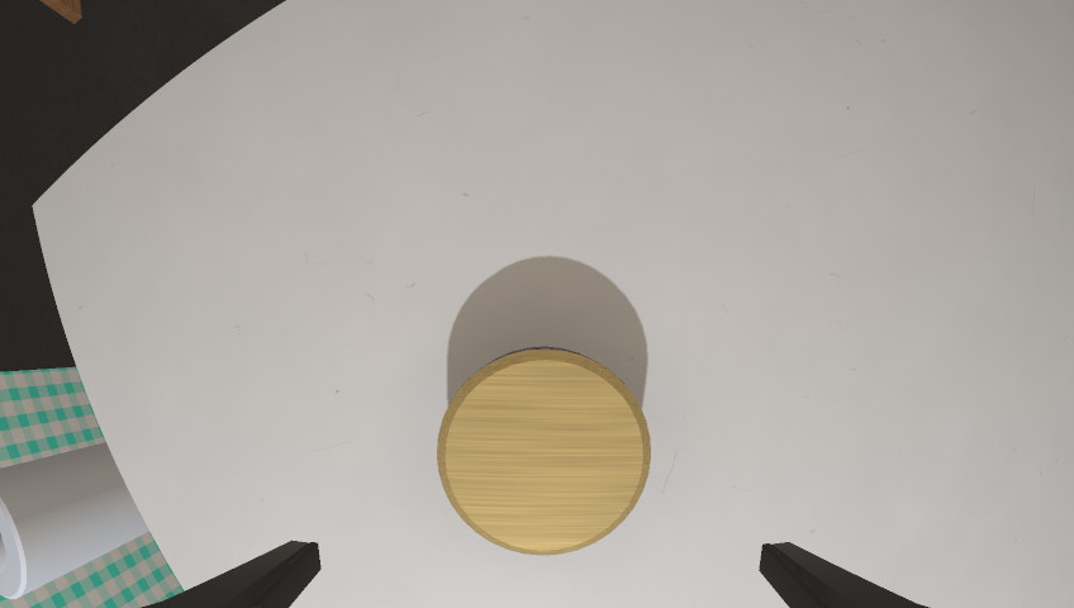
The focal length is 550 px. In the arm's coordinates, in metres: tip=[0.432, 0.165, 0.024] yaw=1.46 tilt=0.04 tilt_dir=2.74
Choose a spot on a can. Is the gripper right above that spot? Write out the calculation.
Can: pixel (543, 451)
Spot straight below the gripper: (536, 446)
Error right in the picture: about 0.003 m
Error up in the picture: about -0.002 m
Picture right, in the arm's axes = (cos(yaw), sin(yaw)) = (cos(1.46), sin(1.46)) = (0.111, 0.994)
Picture up, in the arm's axes = (-sin(yaw), cos(yaw)) = (-0.994, 0.111)
Move = error right * picture right + error up * picture up = 0.003 * (0.111, 0.994) + (-0.002) * (-0.994, 0.111) = (0.002, 0.003) m
New position = tip + move = (0.432, 0.165) + (0.002, 0.003) = (0.434, 0.168) m
Length of the move = sqrt(0.002^2 + 0.003^2) = 0.004 m
Lined up (within 0.02 m)? 0.004 < 0.02, so yes
